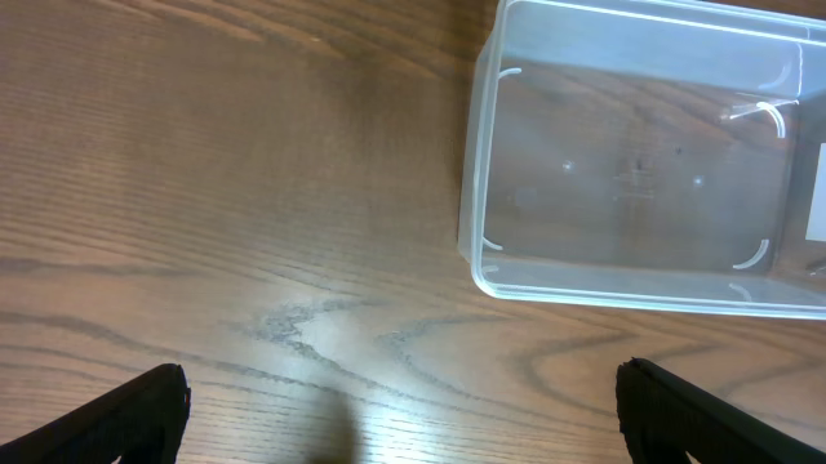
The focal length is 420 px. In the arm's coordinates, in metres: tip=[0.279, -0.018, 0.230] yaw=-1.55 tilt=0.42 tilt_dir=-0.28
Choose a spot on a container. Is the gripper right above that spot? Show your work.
Container: pixel (643, 184)
Spot straight below the gripper: (375, 256)
Gap right in the image: about 0.225 m
Gap up in the image: about 0.060 m
Image right, in the arm's axes = (cos(yaw), sin(yaw)) = (cos(-1.55), sin(-1.55)) = (0.021, -1.000)
Image up, in the arm's axes = (-sin(yaw), cos(yaw)) = (1.000, 0.021)
Move = gap right * image right + gap up * image up = 0.225 * (0.021, -1.000) + 0.060 * (1.000, 0.021) = (0.065, -0.224) m
New position = tip + move = (0.279, -0.018) + (0.065, -0.224) = (0.344, -0.242) m
Distance to move = sqrt(0.065^2 + (-0.224)^2) = 0.233 m
Lined up (within 0.02 m)? 0.233 >= 0.02, so no
